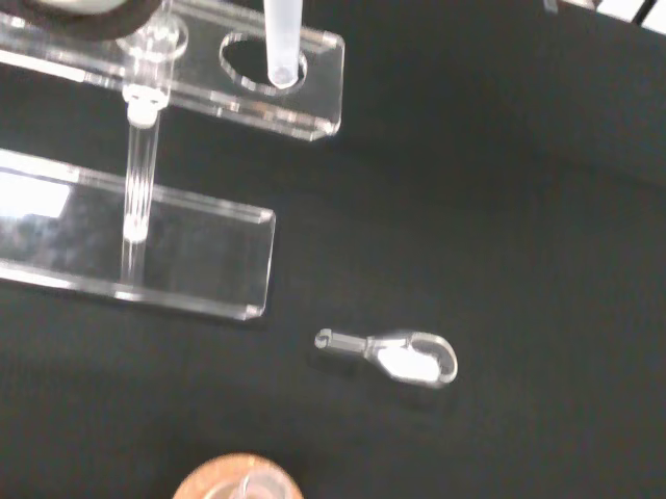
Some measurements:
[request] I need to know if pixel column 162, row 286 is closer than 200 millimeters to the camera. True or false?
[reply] false
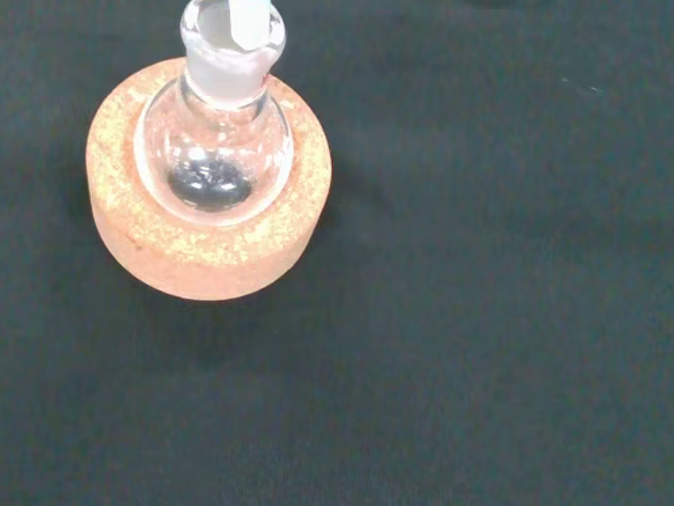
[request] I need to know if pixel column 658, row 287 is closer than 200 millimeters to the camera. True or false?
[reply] false
